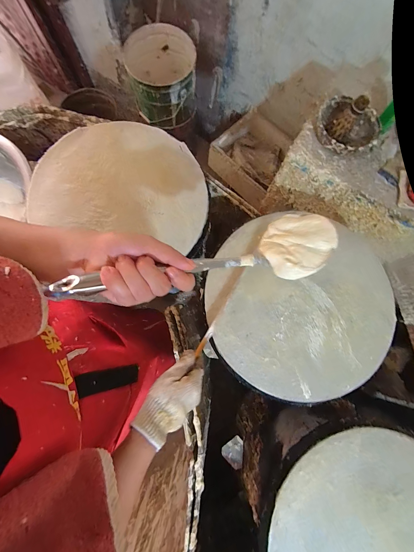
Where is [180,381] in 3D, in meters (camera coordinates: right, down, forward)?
(-0.043, 0.174, 0.388)

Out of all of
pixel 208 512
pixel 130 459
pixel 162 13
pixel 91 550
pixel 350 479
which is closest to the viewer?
pixel 91 550

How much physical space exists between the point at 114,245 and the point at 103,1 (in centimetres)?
144.4

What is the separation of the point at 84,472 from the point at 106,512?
36 millimetres

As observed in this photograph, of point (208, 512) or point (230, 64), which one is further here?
point (230, 64)

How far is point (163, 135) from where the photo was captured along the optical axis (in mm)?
547

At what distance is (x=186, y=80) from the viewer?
3.238 feet

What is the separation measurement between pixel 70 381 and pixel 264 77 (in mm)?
1458

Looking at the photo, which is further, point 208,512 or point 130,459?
point 208,512

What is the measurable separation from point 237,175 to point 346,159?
708mm

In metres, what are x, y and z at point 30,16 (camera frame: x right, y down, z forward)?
(-0.859, -1.260, 1.148)

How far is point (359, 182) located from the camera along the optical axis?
561mm

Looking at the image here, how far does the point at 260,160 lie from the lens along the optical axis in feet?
4.520

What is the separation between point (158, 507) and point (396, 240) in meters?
1.218

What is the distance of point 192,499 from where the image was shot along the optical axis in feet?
1.588

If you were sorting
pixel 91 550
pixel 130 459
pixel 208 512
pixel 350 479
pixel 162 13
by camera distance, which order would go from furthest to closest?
1. pixel 162 13
2. pixel 208 512
3. pixel 350 479
4. pixel 130 459
5. pixel 91 550

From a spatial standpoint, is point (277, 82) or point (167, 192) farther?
point (277, 82)

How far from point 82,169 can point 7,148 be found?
0.348 metres

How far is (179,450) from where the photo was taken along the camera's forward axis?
118.6cm

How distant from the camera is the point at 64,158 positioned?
53.6 cm

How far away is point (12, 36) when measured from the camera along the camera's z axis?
1.272 meters

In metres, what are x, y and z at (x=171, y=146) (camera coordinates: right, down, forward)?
(-0.082, -0.297, 0.541)

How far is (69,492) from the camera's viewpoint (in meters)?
0.194
